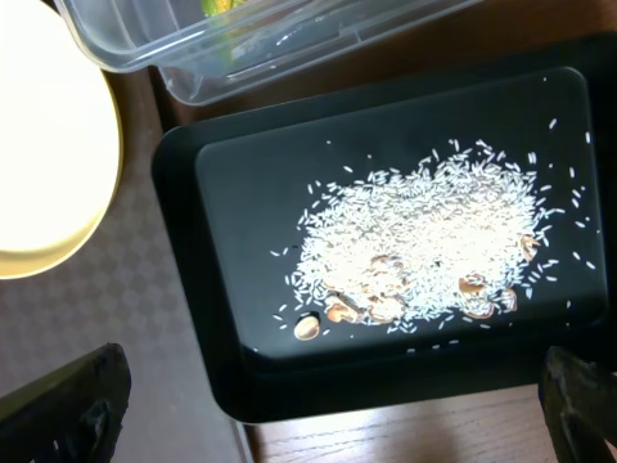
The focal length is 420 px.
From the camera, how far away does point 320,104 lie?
9.63 inches

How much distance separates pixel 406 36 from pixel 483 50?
4.7 cm

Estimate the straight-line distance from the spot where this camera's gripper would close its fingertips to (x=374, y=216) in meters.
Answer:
0.180

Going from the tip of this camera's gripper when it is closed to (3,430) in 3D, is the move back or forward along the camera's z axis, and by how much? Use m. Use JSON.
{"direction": "back", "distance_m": 0.029}

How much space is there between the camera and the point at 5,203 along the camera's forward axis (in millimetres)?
294

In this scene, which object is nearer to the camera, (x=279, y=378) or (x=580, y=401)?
(x=580, y=401)

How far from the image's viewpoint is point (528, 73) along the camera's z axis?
0.239 meters

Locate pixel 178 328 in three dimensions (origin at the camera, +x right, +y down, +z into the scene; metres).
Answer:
(-0.091, 0.068, 0.298)

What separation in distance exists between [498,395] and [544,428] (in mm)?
42

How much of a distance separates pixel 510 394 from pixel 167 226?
0.253 m

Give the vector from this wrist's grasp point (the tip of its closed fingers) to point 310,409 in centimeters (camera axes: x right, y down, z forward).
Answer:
(-0.3, 8.1, 17.4)

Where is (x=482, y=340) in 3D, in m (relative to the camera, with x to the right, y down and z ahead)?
(0.117, 0.073, 0.273)

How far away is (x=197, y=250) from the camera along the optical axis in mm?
271

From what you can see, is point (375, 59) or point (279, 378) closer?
point (375, 59)

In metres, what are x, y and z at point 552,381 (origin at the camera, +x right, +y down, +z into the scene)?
(0.052, 0.032, 0.087)

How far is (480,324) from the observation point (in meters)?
0.271

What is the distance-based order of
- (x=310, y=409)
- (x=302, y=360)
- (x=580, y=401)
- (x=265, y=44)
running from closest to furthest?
(x=580, y=401)
(x=265, y=44)
(x=310, y=409)
(x=302, y=360)

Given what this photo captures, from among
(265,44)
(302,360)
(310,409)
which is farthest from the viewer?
(302,360)

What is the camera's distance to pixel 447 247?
0.263 meters

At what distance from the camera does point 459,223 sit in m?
0.259

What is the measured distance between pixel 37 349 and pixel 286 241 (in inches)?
8.05

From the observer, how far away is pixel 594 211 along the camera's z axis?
249mm

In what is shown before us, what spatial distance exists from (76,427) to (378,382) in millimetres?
222

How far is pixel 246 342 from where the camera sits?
0.295m

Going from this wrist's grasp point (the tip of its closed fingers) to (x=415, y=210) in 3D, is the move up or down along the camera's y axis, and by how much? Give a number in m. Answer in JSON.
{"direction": "up", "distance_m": 0.048}

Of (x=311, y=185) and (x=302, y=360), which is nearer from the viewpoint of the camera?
(x=311, y=185)

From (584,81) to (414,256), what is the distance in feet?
0.472
